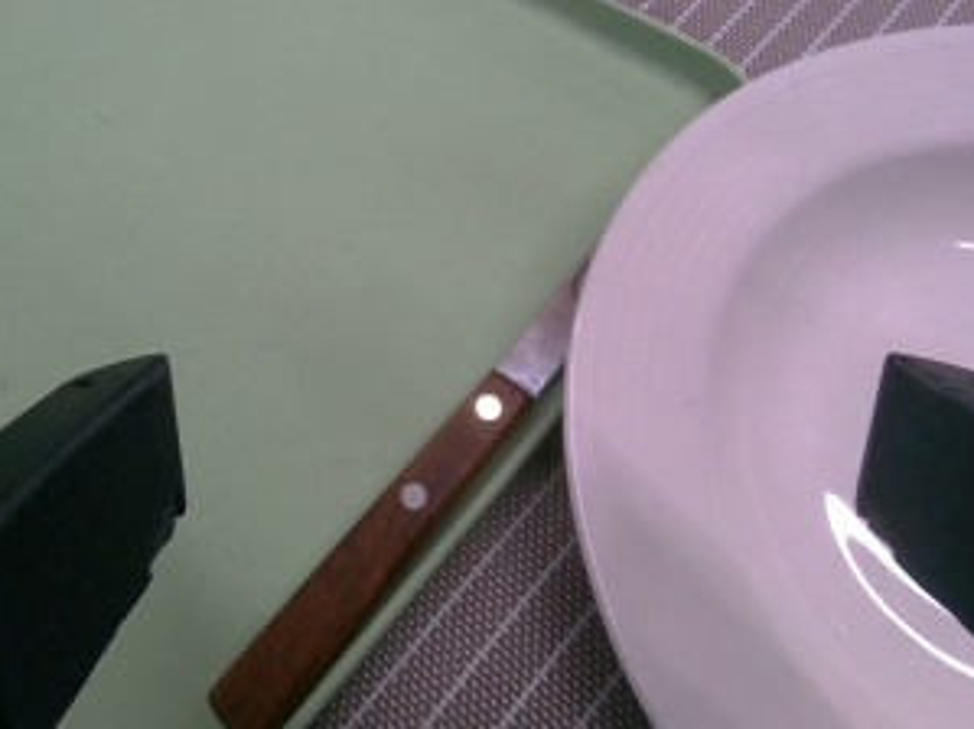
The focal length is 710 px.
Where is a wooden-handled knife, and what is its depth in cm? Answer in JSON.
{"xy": [281, 665], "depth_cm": 15.0}
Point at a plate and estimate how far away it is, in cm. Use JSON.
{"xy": [887, 209], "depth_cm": 17.7}
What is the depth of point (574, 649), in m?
0.159
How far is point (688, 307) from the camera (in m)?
0.158
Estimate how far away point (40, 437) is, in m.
0.070
